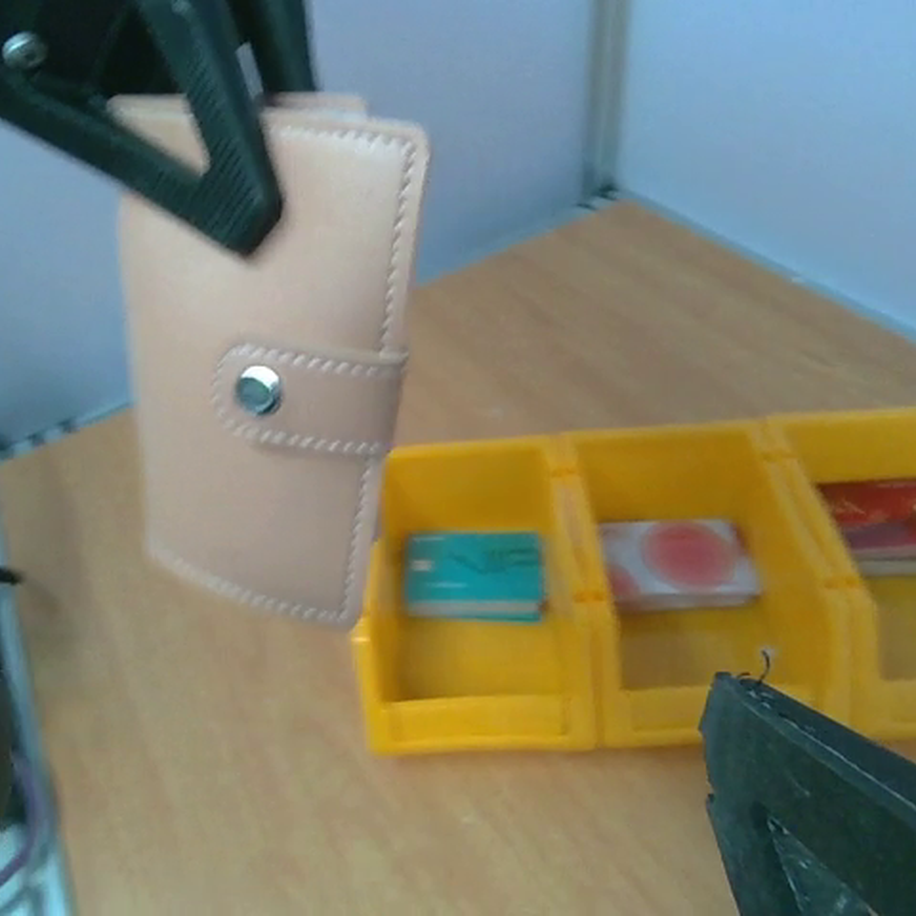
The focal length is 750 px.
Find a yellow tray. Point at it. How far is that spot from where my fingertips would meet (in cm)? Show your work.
Where the fingertips would meet: pixel (354, 718), depth ≈ 9.5 cm
Yellow tray: pixel (871, 649), depth ≈ 35.3 cm
Forward = object depth − fingertip depth = 35.3 − 9.5 = 25.8 cm
Right of the fingertips ≈ 24.7 cm
Down from the fingertips ≈ 6.0 cm
Total distance = √(forward² + right² + down²) = √(25.8² + 24.7² + 6.0²) = 36.2 cm
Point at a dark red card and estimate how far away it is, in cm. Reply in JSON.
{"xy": [895, 516], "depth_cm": 44.3}
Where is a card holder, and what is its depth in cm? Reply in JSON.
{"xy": [268, 357], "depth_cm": 15.5}
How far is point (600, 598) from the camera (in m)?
0.380
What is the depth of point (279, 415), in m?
0.160
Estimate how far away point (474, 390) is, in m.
0.626
